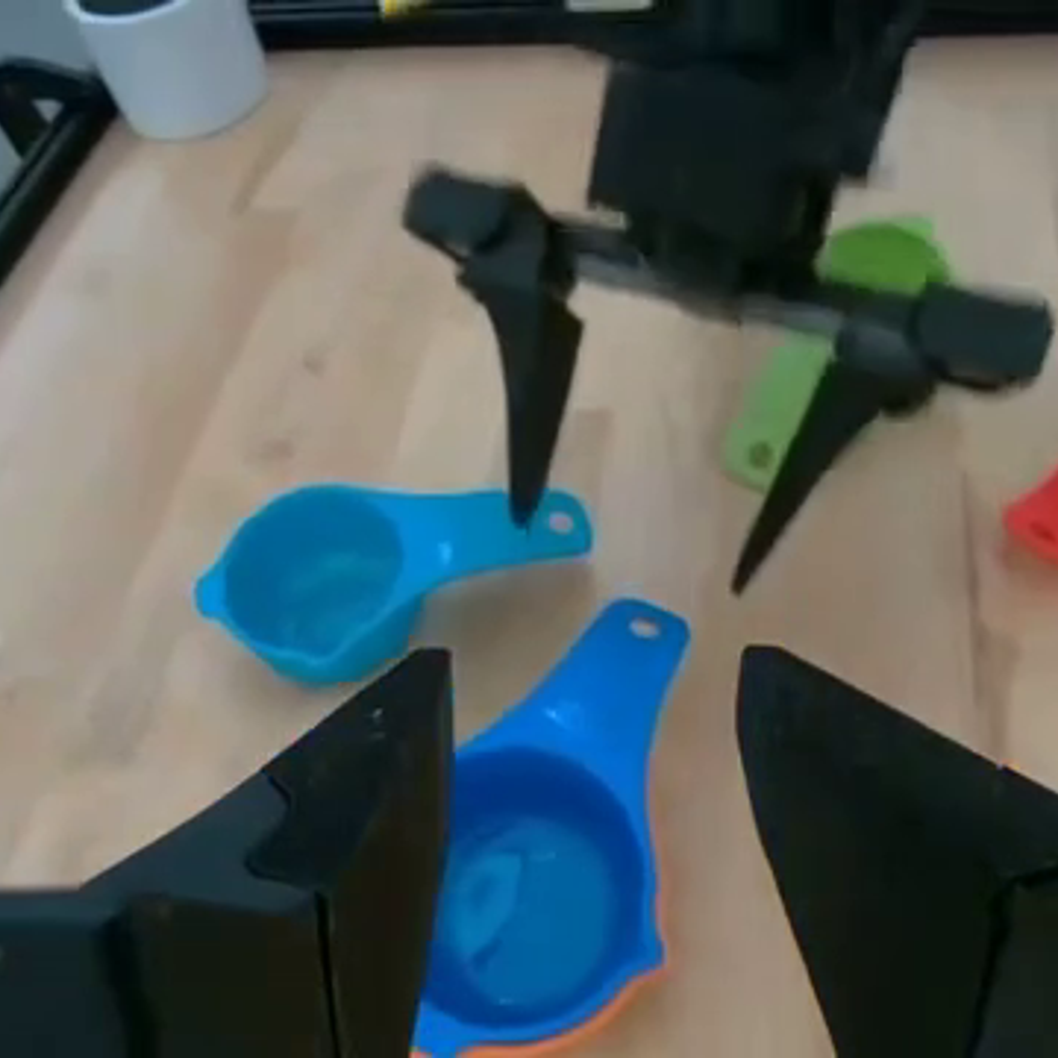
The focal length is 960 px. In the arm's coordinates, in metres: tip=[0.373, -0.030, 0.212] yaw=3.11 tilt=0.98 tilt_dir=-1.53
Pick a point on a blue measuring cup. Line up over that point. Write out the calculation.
Blue measuring cup: at (330, 568)
Where the gripper would land: (622, 993)
Error right in the image ≈ -0.104 m
Error up in the image ≈ 0.163 m
Image right, in the arm's axes = (cos(yaw), sin(yaw)) = (cos(3.11), sin(3.11)) = (-1.000, 0.032)
Image up, in the arm's axes = (-sin(yaw), cos(yaw)) = (-0.032, -1.000)
Move = error right × image right + error up × image up = -0.104 × (-1.000, 0.032) + 0.163 × (-0.032, -1.000) = (0.099, -0.166) m
Target = tip + move = (0.373, -0.030) + (0.099, -0.166) = (0.472, -0.196) m
Distance to move = √(0.099² + (-0.166)²) = 0.193 m
Lined up before moving (within 0.02 m)? 0.193 ≥ 0.02, so no
